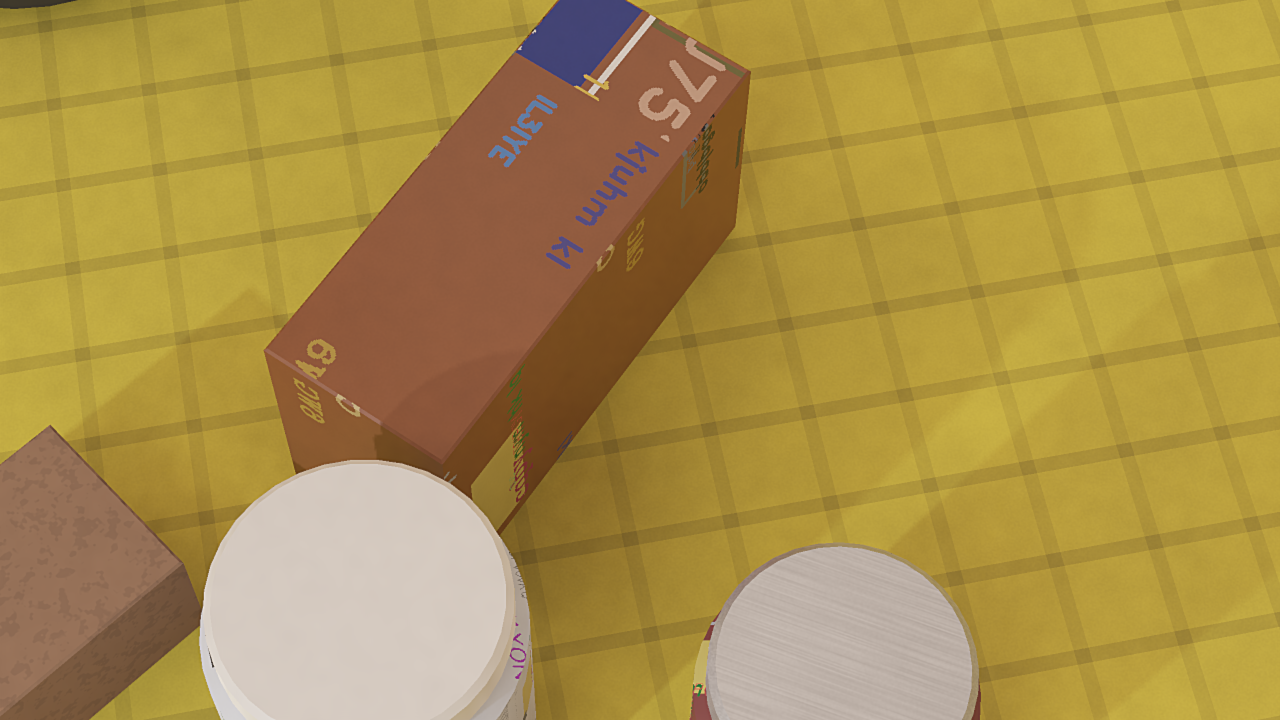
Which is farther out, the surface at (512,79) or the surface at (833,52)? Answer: The surface at (833,52) is farther.
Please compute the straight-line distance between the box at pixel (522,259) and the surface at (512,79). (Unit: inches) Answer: Somewhere around 2.3 in.
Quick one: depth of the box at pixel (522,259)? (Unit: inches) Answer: Its depth is about 27.6 in.
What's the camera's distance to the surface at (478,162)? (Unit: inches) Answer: It's 28.1 in away.
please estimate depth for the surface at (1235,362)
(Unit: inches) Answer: Roughly 31.3 in from the viewpoint.
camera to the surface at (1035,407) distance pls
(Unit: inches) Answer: 30.9 in from the camera.
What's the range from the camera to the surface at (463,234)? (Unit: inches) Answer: It's about 27.7 in away.
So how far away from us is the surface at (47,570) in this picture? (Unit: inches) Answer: Maybe 27.8 in.
